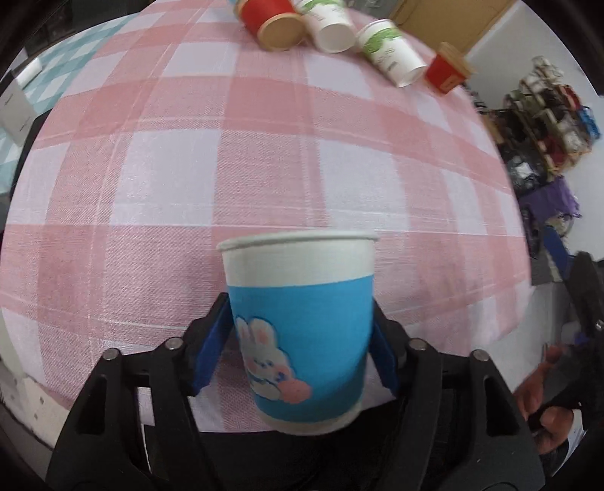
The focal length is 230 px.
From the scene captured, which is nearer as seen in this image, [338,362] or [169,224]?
[338,362]

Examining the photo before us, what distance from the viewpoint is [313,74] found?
0.689 feet

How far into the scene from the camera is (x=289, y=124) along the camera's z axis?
18.0 centimetres

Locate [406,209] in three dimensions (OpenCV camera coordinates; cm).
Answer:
(9.7, -2.6, 18.9)

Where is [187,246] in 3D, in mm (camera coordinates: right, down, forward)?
(-69, 5, 135)

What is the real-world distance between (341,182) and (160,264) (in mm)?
143

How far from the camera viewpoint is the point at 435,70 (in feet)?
0.828

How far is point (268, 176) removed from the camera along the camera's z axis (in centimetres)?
16.2

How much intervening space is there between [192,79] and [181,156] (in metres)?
0.097

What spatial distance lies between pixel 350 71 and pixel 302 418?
1.083ft

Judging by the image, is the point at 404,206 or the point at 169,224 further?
the point at 404,206

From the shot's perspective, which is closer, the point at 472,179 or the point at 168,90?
the point at 168,90

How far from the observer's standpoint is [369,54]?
0.747 feet

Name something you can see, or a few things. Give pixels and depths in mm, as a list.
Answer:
- pink checked table [264, 159]: 165 mm

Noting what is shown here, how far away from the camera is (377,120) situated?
21.2cm

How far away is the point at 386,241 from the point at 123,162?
21.5 centimetres

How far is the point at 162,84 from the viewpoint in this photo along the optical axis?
16.0 cm

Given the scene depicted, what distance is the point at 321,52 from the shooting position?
0.753ft
